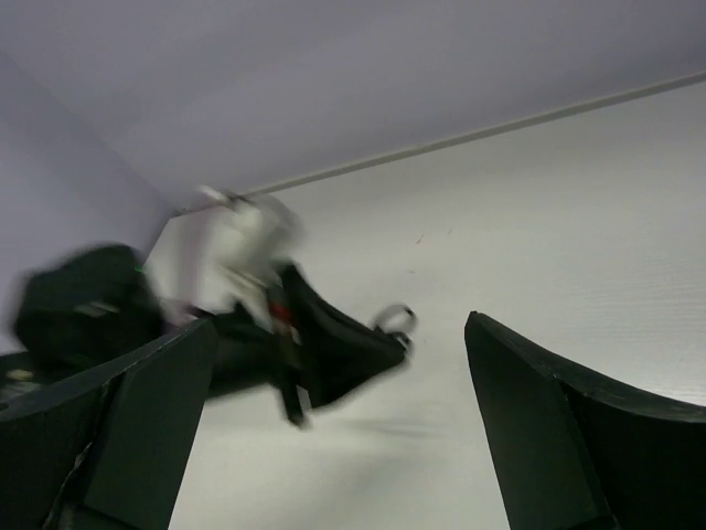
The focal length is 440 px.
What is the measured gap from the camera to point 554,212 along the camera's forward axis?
0.528 m

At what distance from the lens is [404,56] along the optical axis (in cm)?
64.7

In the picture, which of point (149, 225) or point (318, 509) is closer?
point (318, 509)

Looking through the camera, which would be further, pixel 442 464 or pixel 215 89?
pixel 215 89

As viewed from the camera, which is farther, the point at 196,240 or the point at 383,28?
the point at 196,240

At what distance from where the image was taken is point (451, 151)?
685 millimetres

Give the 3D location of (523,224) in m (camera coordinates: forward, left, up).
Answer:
(0.539, -0.209, 0.054)

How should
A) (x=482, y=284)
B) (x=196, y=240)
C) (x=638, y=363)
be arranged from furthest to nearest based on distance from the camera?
(x=196, y=240) → (x=482, y=284) → (x=638, y=363)

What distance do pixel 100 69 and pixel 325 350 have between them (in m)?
0.756

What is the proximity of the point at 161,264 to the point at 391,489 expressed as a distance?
0.684 m

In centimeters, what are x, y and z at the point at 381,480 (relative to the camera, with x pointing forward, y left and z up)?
(43.6, -2.6, -21.4)

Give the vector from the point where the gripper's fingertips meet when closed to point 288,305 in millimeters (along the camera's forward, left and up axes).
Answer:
(115, 35, -3)

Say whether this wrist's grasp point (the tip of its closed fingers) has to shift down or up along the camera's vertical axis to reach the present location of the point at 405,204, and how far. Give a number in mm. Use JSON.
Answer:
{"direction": "up", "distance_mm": 115}

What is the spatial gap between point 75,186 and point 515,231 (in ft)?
2.705

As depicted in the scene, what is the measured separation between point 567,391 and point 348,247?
58.8 cm

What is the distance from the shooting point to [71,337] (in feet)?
0.731

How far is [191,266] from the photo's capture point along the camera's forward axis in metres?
0.842

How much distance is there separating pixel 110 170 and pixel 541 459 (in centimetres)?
103.5

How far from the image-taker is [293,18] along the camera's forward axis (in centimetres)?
63.0

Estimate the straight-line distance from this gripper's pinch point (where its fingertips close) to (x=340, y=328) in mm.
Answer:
146

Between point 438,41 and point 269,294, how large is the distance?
525mm

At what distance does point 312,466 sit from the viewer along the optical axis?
1.575 ft

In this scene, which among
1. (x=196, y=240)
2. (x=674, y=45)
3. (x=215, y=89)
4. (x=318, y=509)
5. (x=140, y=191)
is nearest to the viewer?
(x=318, y=509)

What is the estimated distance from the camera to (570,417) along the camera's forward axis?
7.8cm

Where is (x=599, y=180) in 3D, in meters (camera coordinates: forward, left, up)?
(0.524, -0.296, 0.106)

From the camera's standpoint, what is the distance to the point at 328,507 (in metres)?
0.445

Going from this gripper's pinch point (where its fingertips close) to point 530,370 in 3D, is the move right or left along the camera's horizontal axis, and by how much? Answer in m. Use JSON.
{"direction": "right", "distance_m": 0.044}
